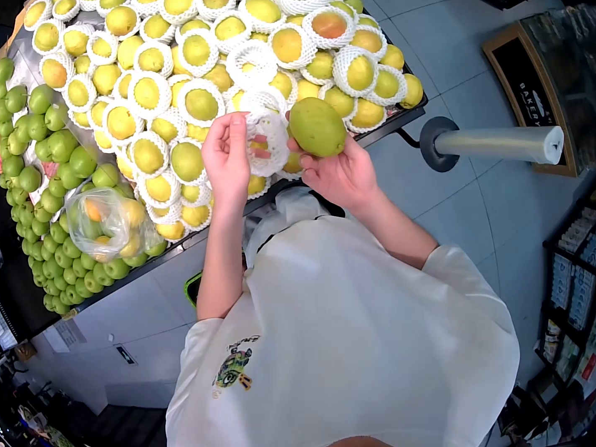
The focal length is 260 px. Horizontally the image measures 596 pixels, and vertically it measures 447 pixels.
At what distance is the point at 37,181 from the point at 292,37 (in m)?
0.804

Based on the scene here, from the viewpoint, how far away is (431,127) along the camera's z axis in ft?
1.503

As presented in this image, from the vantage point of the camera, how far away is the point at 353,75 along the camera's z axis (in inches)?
15.24

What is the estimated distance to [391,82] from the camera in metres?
0.437

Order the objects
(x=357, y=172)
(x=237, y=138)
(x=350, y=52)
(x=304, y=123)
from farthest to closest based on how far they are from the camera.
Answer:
1. (x=350, y=52)
2. (x=357, y=172)
3. (x=237, y=138)
4. (x=304, y=123)

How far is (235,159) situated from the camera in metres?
0.309

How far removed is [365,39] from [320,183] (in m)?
0.321

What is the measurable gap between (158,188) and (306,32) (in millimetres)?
413

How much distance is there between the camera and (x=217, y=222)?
34.7cm

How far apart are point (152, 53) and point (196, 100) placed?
147mm

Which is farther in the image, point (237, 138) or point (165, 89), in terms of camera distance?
point (165, 89)

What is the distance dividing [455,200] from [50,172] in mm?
1967

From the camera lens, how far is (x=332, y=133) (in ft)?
0.876

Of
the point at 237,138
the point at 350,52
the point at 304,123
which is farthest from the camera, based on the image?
the point at 350,52

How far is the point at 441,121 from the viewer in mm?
450

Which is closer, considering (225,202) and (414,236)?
(225,202)

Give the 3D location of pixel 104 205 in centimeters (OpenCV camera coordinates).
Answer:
(-45.0, -3.6, 47.5)

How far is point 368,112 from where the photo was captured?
474 millimetres

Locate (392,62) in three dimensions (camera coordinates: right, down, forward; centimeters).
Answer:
(20.5, -32.2, 42.5)

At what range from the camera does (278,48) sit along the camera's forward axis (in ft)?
1.224

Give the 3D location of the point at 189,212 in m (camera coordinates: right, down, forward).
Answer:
(-0.241, -0.022, 0.535)

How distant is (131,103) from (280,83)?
0.947 feet

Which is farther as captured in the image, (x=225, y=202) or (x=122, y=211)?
(x=122, y=211)
